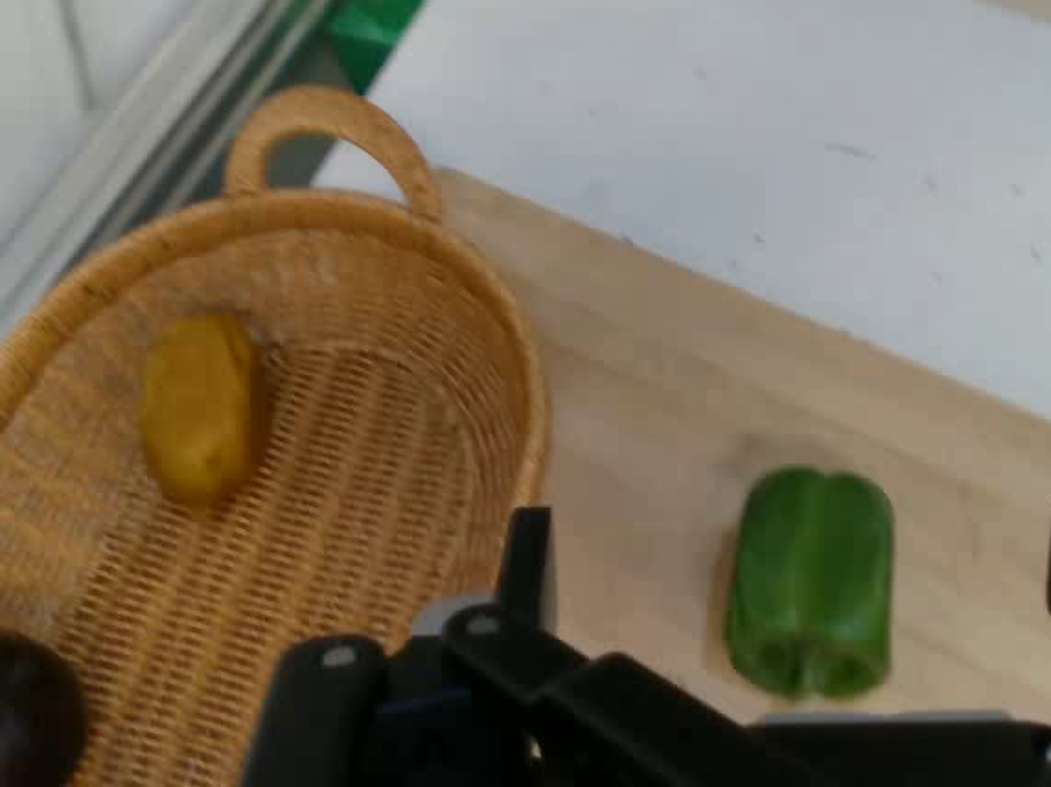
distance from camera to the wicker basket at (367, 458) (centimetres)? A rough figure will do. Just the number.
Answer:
53
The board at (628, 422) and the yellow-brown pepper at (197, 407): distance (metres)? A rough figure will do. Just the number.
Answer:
0.19
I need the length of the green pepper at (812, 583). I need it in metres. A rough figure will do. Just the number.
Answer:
0.09
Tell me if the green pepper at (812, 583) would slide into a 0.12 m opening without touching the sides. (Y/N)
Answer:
Y.
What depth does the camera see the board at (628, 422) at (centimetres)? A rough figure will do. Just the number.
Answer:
53
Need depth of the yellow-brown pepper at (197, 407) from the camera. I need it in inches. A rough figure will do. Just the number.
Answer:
19
